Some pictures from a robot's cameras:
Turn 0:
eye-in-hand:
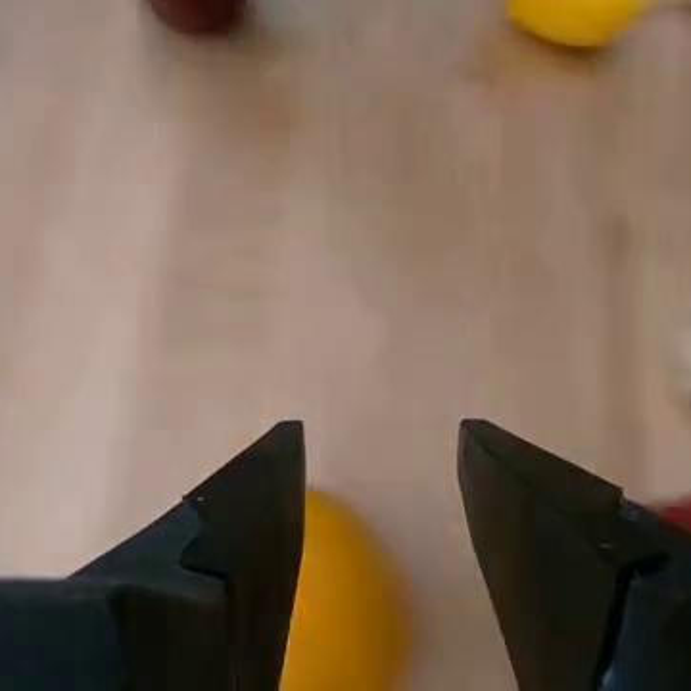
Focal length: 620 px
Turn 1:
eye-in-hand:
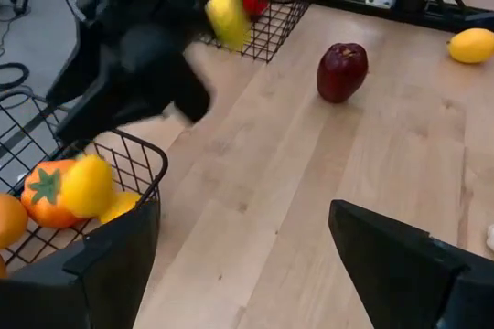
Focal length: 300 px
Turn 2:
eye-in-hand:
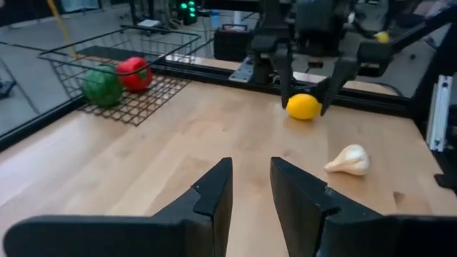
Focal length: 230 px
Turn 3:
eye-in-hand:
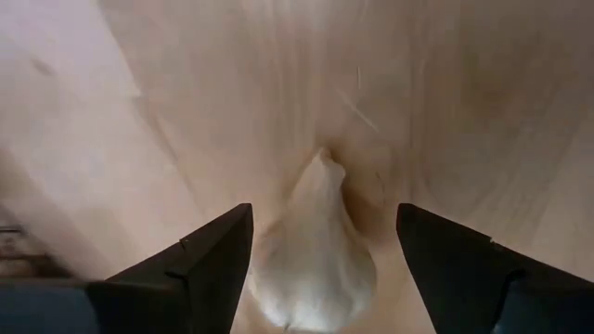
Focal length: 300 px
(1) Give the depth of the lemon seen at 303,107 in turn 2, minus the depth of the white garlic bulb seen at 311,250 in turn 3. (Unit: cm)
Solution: 37.4 centimeters
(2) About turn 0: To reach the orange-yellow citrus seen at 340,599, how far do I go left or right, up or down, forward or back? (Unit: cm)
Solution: 0.6 centimeters left; 6.4 centimeters down; 3.8 centimeters forward
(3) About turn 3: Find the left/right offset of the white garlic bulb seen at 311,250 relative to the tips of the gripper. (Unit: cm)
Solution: 0.6 centimeters left
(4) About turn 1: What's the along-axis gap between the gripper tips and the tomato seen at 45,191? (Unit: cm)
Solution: 19.9 centimeters
